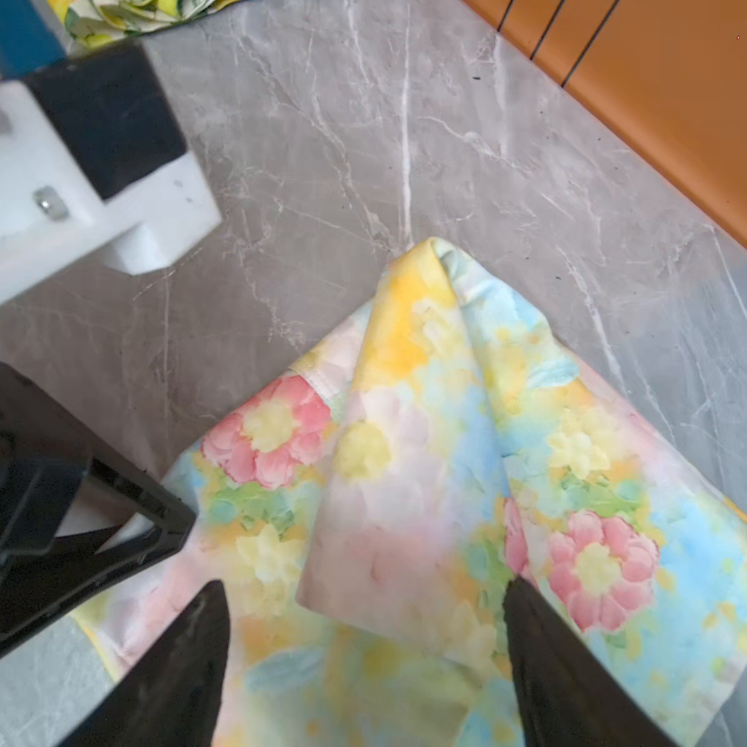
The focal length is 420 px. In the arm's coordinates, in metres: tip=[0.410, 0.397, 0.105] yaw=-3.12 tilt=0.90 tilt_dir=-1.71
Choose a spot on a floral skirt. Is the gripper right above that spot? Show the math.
Floral skirt: at (431, 465)
Where the gripper would land: (340, 591)
Error right in the image ~ 0.031 m
Error up in the image ~ 0.039 m
Image right, in the arm's axes = (cos(yaw), sin(yaw)) = (cos(-3.12), sin(-3.12)) = (-1.000, -0.022)
Image up, in the arm's axes = (-sin(yaw), cos(yaw)) = (0.022, -1.000)
Move = error right * image right + error up * image up = 0.031 * (-1.000, -0.022) + 0.039 * (0.022, -1.000) = (-0.030, -0.040) m
Target = tip + move = (0.410, 0.397) + (-0.030, -0.040) = (0.380, 0.357) m
Distance to move = sqrt((-0.030)**2 + (-0.040)**2) = 0.050 m
Lined up (within 0.02 m)? 0.050 >= 0.02, so no
